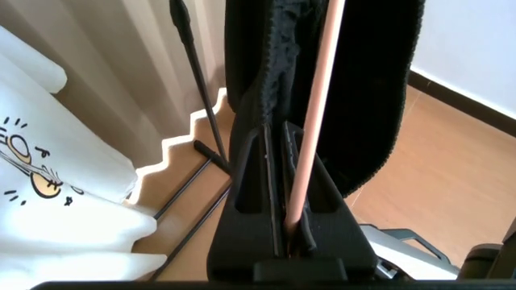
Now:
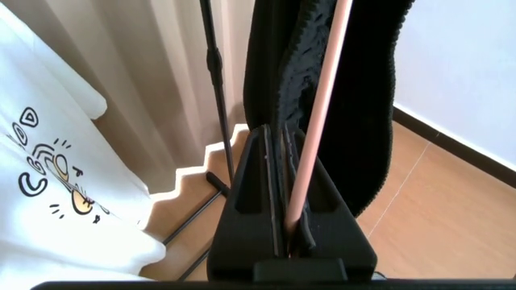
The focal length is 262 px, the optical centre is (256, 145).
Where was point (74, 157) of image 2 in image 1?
[36, 137]
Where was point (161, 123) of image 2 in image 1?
[137, 93]
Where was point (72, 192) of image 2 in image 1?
[30, 175]
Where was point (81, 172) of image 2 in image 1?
[47, 153]
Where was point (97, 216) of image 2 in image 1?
[68, 198]
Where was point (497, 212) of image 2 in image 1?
[486, 157]
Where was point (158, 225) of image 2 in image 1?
[150, 198]
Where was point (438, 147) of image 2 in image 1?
[429, 96]
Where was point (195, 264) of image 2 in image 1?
[192, 232]
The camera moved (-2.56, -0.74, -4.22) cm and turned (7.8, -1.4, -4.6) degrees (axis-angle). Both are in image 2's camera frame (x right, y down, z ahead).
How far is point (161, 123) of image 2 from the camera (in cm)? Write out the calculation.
In image 1: (137, 93)
Lens distortion: small
Corrected for the turn = (137, 93) rotated by (-7.8, 1.4, 4.6) degrees = (150, 121)
Parallax in x = 150 - 161 = -11 px
Pixels from centre = 150 - 256 = -106 px
Depth = (focal length * move right - pixels from centre * move ahead) / parallax = (262 * (-2.56) - (-106) * (-4.22)) / (-11) = (-670.72 - 447.32) / (-11) = -1118.04 / (-11) = 101.6 cm
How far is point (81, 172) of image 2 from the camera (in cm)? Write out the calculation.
In image 1: (47, 153)
Lens distortion: small
Corrected for the turn = (47, 153) rotated by (-7.8, 1.4, 4.6) degrees = (54, 172)
Parallax in x = 54 - 81 = -27 px
Pixels from centre = 54 - 256 = -202 px
Depth = (focal length * move right - pixels from centre * move ahead) / parallax = (262 * (-2.56) - (-202) * (-4.22)) / (-27) = (-670.72 - 852.44) / (-27) = -1523.16 / (-27) = 56.4 cm
